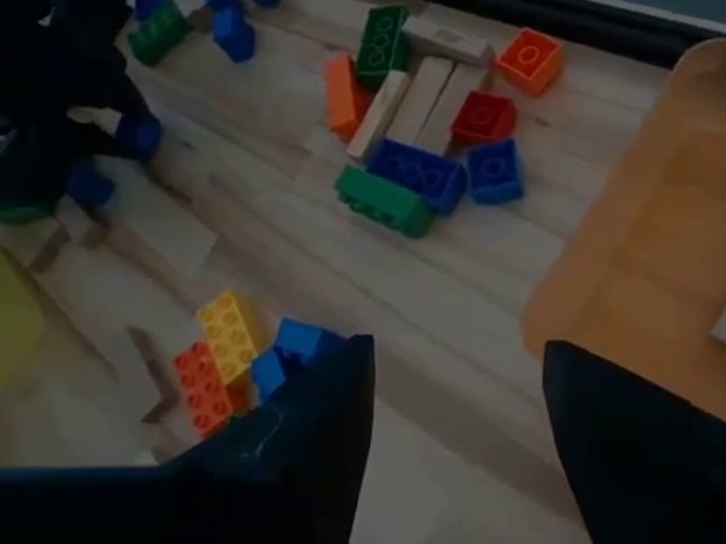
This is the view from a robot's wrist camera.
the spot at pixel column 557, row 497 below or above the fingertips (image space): below
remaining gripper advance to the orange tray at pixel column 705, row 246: 7.4 in
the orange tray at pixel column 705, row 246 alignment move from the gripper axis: right 6.0 in; down 1.5 in
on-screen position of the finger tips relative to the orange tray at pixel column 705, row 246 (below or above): below
